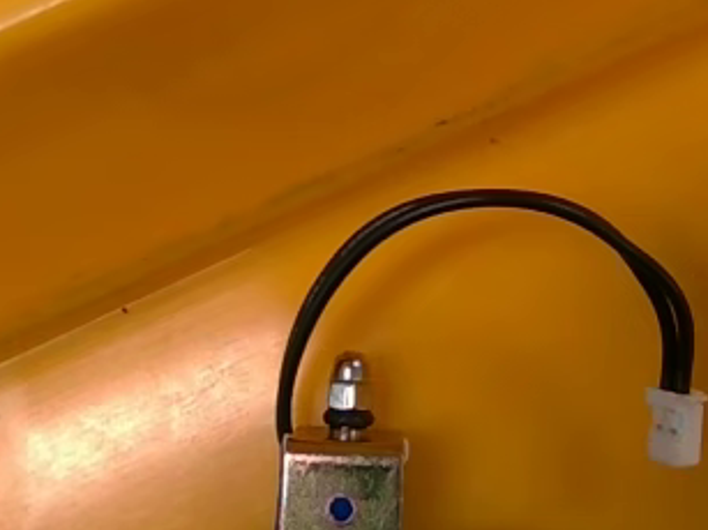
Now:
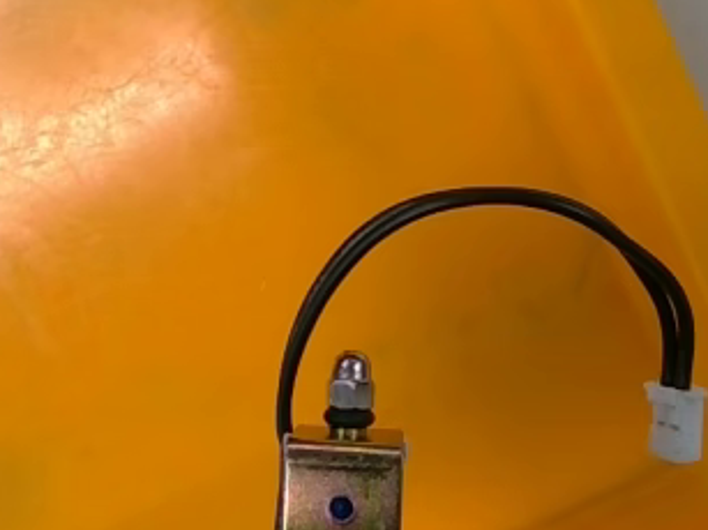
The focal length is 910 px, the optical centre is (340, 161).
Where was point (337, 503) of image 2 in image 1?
moved
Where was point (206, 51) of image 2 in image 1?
out of view
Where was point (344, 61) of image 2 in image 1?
out of view
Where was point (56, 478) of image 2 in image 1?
out of view
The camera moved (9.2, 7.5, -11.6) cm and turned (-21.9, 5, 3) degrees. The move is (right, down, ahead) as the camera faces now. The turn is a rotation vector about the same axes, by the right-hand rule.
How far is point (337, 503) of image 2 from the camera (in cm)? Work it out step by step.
In image 1: it moved, so can't triangulate
Depth ≈ 10.2 cm
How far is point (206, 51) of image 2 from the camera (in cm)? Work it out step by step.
In image 1: out of view, so can't triangulate
Depth ≈ 24.5 cm
